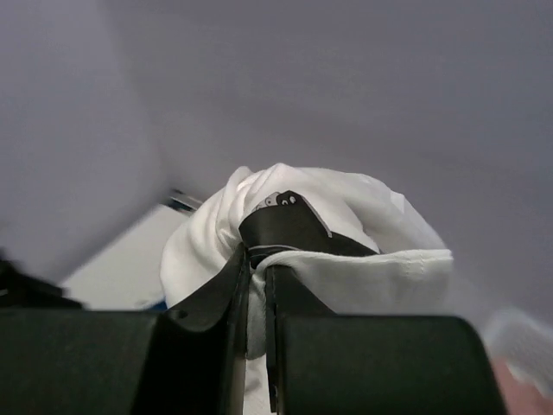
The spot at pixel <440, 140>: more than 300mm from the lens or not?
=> yes
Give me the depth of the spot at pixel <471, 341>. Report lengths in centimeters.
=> Close to 3.3cm.
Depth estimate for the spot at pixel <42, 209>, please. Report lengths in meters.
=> Looks like 0.804m.
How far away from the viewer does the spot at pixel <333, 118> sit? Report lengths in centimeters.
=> About 53.8cm from the camera.
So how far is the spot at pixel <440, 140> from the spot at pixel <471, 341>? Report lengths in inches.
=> roughly 19.2in
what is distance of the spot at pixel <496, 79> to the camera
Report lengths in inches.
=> I'd estimate 14.7in.
